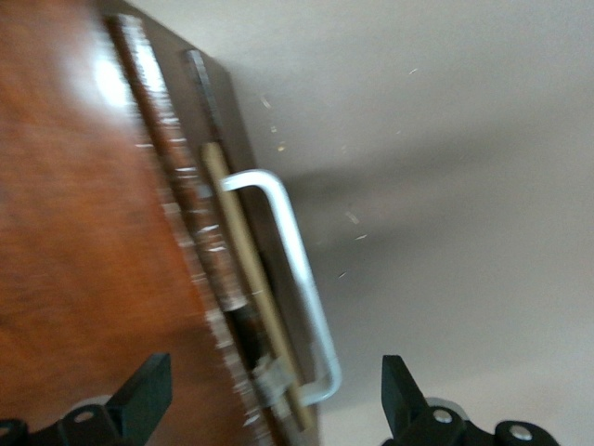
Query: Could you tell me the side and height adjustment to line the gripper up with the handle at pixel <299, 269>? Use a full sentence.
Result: The planar move that aligns the end effector with the handle at pixel <299, 269> is 0.010 m right and 0.028 m up.
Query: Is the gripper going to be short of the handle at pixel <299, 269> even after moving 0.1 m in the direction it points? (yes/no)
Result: No
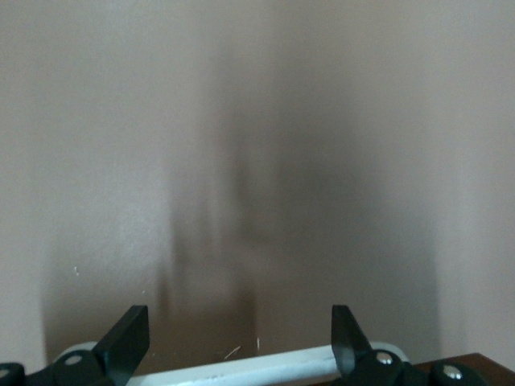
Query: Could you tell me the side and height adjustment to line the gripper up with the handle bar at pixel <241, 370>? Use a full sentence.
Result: The planar move that aligns the end effector with the handle bar at pixel <241, 370> is 0.002 m right and 0.013 m down.
